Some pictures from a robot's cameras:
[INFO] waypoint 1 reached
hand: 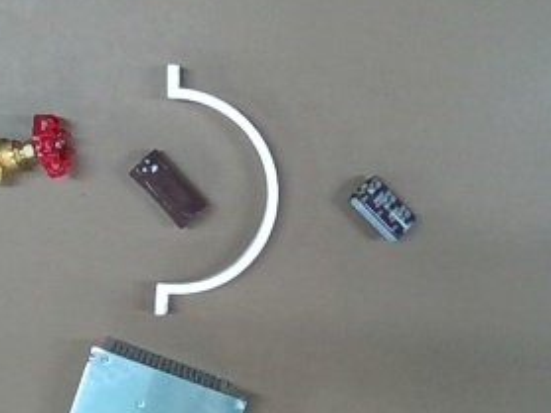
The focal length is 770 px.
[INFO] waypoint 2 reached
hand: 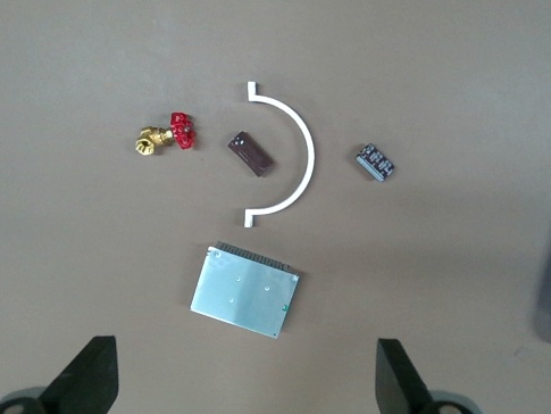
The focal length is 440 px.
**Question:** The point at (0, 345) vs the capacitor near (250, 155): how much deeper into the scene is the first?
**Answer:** 92 mm.

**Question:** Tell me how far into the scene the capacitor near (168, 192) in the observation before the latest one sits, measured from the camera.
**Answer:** 596 mm.

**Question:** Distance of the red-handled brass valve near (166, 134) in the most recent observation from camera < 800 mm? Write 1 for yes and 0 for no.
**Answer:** 1

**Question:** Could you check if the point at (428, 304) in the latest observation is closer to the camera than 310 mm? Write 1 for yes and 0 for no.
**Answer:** 0

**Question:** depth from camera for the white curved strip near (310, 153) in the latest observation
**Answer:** 593 mm.

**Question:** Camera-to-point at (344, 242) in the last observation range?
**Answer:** 633 mm.

